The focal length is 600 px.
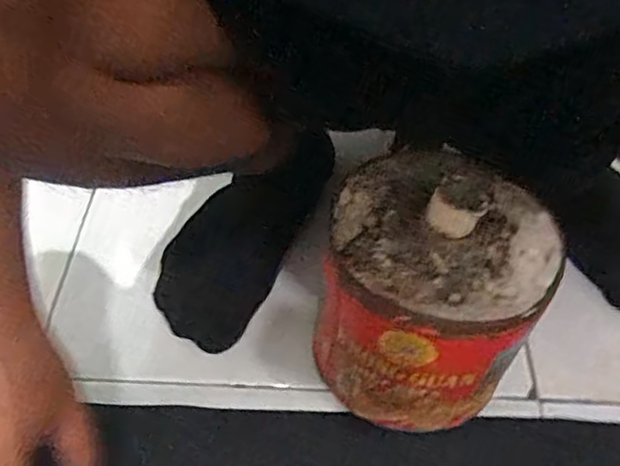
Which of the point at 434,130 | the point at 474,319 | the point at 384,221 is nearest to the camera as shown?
the point at 474,319

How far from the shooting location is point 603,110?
0.387m

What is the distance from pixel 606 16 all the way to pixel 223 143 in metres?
0.255

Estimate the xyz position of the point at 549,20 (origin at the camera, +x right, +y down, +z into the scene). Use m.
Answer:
(0.158, -0.140, 0.398)

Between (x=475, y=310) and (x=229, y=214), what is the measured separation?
0.275m

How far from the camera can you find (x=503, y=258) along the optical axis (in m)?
0.365

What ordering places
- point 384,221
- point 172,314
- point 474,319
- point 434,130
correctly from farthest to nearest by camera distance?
1. point 172,314
2. point 434,130
3. point 384,221
4. point 474,319

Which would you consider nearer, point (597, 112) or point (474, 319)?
point (474, 319)

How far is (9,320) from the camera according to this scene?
0.364 metres

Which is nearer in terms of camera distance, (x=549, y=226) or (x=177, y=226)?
(x=549, y=226)

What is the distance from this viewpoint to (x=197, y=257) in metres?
0.535

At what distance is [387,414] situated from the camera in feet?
1.401

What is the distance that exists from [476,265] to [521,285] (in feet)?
0.093

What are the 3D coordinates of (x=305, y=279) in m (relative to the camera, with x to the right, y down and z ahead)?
(-0.004, 0.040, 0.520)

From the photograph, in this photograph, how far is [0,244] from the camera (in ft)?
1.193

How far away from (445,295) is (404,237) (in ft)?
0.145

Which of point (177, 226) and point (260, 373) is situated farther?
point (177, 226)

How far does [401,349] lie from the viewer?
365mm

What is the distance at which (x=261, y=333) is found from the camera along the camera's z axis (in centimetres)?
49.6

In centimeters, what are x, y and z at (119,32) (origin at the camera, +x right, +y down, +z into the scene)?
(-7.9, -8.4, 25.1)

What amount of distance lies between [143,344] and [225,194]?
0.158 meters

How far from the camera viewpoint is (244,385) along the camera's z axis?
1.554ft

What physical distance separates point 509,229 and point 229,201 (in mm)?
270
